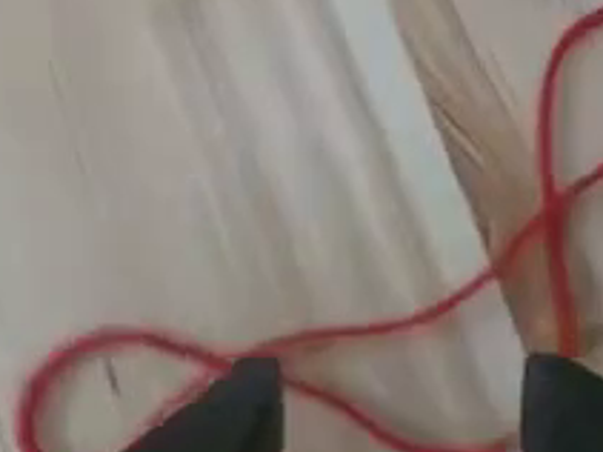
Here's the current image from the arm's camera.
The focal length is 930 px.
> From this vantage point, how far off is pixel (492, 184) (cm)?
I'd say 15 centimetres.
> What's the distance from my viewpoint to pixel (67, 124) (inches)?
Close to 6 inches.
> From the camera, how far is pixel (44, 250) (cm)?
Maybe 16 centimetres.
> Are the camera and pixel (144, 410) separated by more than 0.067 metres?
yes
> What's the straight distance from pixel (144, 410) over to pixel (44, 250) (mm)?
It's about 32 millimetres.
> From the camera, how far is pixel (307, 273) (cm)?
That's 15 centimetres.
